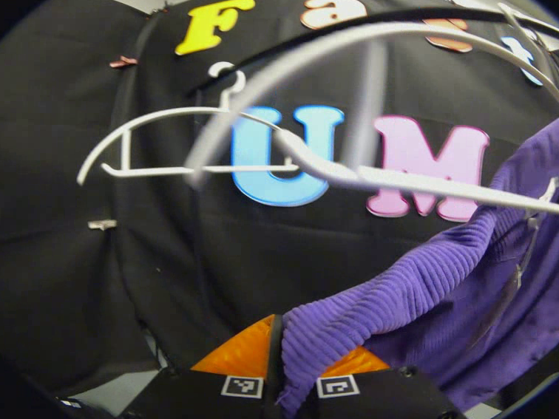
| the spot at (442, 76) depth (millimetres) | 461 |
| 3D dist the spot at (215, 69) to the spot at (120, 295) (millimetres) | 946 |
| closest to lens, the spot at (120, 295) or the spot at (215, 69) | spot at (215, 69) |
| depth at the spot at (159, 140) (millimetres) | 702 |
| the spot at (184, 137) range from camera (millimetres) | 681 |
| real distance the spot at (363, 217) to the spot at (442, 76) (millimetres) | 549 |
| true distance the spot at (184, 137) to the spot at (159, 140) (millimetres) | 110 |
